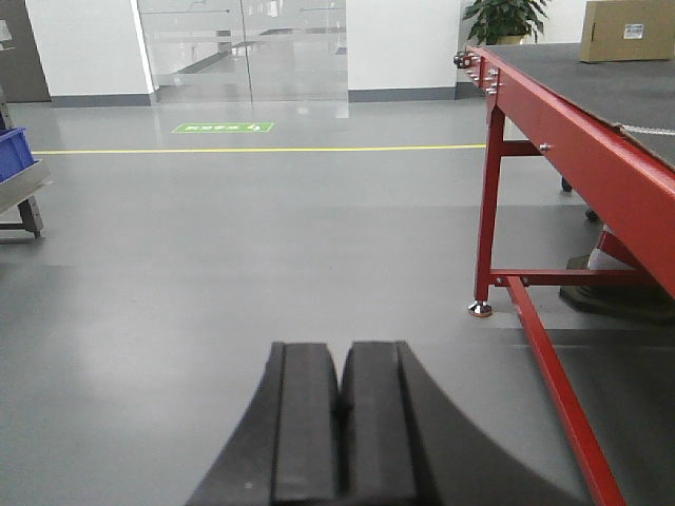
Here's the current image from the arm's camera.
> If I'm looking through this camera, how far away is the small white label at x=633, y=30, in centimeters? Roughly is fine. Tell me briefly.
It's roughly 138 cm from the lens.
> I'm trying to figure out how much farther back the surface at x=299, y=189 is than the surface at x=517, y=470. Any idea, in centimeters? Roughly is fine. Tell me briefly.
Close to 267 cm.
> does the camera sit more than 100 cm from the surface at x=156, y=324
yes
